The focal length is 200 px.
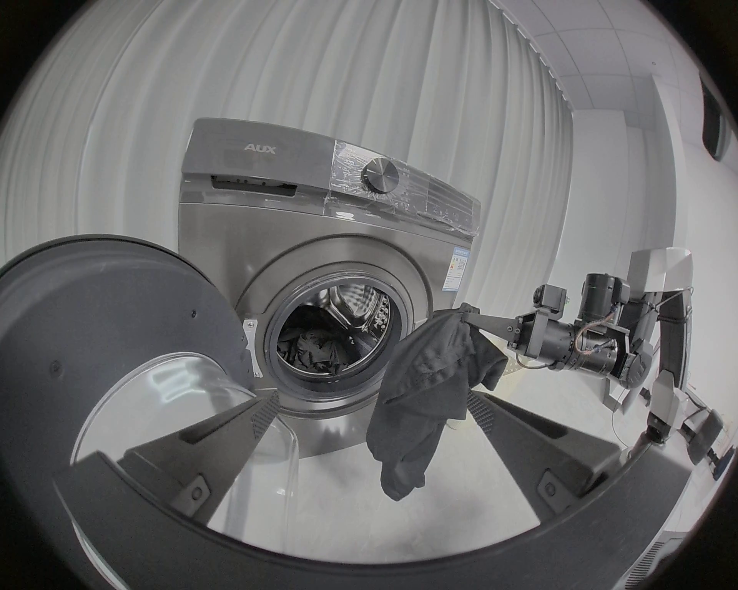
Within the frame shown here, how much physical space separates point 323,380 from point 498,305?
5.062 feet

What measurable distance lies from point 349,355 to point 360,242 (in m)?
0.414

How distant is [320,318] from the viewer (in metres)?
0.664

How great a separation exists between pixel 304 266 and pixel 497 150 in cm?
131.0

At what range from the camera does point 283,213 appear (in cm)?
26.8

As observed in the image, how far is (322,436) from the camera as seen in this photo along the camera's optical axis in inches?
20.07

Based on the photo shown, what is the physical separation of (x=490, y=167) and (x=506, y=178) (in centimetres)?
18.3

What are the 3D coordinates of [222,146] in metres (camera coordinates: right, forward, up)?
(-0.197, 0.190, 0.199)

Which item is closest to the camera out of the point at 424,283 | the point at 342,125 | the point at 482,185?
the point at 424,283

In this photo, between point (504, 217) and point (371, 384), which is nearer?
point (371, 384)

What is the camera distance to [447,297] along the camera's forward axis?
1.648 feet

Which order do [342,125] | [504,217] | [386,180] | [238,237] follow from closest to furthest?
[238,237]
[386,180]
[342,125]
[504,217]

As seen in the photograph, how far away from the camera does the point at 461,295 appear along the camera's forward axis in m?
1.193

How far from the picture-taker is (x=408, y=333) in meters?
0.492

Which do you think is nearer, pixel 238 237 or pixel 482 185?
pixel 238 237

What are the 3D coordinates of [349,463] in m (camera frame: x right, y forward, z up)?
(-0.065, 0.547, -0.580)

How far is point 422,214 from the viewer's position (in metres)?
0.360

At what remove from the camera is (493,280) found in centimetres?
129.8

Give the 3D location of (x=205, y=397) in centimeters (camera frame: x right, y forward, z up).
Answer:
(-15.0, 13.8, -9.6)

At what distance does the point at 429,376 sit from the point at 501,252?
137.2 centimetres

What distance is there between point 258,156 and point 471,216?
1.476 feet

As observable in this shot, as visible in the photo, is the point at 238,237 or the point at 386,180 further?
the point at 386,180

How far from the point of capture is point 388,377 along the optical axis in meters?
0.254
